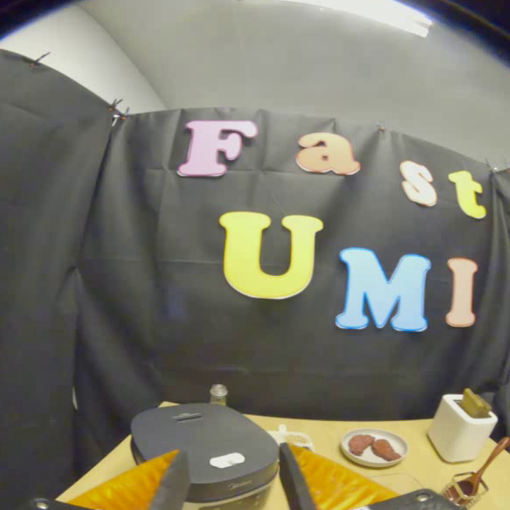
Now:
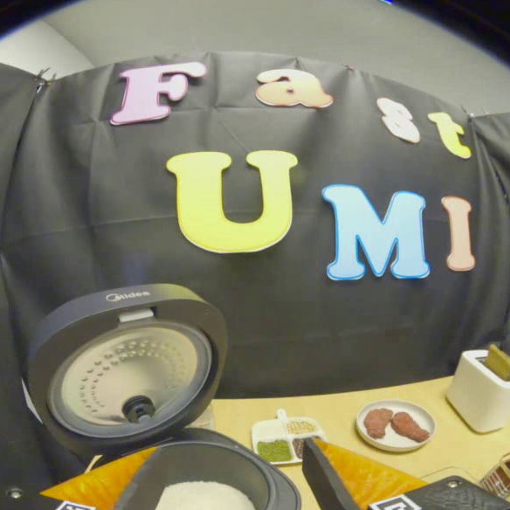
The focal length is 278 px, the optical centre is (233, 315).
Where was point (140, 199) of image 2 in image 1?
[196, 245]
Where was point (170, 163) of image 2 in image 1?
[222, 219]
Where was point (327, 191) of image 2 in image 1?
[345, 253]
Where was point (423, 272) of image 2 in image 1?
[421, 326]
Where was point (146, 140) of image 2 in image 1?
[205, 194]
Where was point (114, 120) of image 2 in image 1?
[181, 171]
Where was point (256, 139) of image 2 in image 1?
[292, 202]
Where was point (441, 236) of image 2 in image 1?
[443, 295]
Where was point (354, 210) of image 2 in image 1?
[366, 270]
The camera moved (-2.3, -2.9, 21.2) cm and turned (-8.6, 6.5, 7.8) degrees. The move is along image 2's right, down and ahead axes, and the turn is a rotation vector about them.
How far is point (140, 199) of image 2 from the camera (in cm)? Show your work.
Match in image 1: (196, 245)
Lens distortion: too large to triangulate
Depth: about 70.6 cm
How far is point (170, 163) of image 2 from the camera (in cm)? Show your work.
Match in image 1: (222, 219)
Lens distortion: too large to triangulate
Depth: about 68.3 cm
